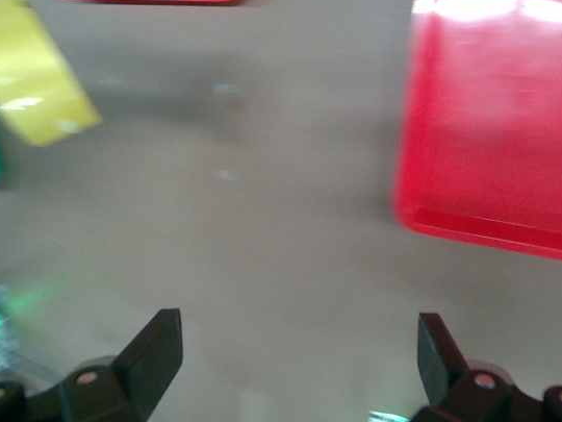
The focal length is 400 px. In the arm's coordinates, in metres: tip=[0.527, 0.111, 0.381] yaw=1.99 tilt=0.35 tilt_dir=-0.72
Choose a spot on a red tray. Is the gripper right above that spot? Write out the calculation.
Red tray: at (530, 141)
Going straight down, the gripper lands at: (409, 149)
Offset right in the image ≈ 0.140 m
Offset up in the image ≈ 0.011 m
Image right, in the arm's axes = (cos(yaw), sin(yaw)) = (cos(1.99), sin(1.99)) = (-0.407, 0.913)
Image up, in the arm's axes = (-sin(yaw), cos(yaw)) = (-0.913, -0.407)
Move = offset right × image right + offset up × image up = 0.140 × (-0.407, 0.913) + 0.011 × (-0.913, -0.407) = (-0.067, 0.123) m
Goal = tip + move = (0.527, 0.111) + (-0.067, 0.123) = (0.460, 0.234) m
Distance to move = √((-0.067)² + 0.123²) = 0.140 m
Lined up (within 0.02 m)? 0.140 ≥ 0.02, so no
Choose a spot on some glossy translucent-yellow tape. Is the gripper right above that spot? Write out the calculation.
Glossy translucent-yellow tape: at (42, 101)
Going straight down, the gripper lands at: (409, 149)
Offset right in the image ≈ -0.235 m
Offset up in the image ≈ 0.079 m
Image right, in the arm's axes = (cos(yaw), sin(yaw)) = (cos(1.99), sin(1.99)) = (-0.407, 0.913)
Image up, in the arm's axes = (-sin(yaw), cos(yaw)) = (-0.913, -0.407)
Move = offset right × image right + offset up × image up = -0.235 × (-0.407, 0.913) + 0.079 × (-0.913, -0.407) = (0.024, -0.247) m
Goal = tip + move = (0.527, 0.111) + (0.024, -0.247) = (0.551, -0.136) m
Distance to move = √(0.024² + (-0.247)²) = 0.248 m
Lined up (within 0.02 m)? 0.248 ≥ 0.02, so no
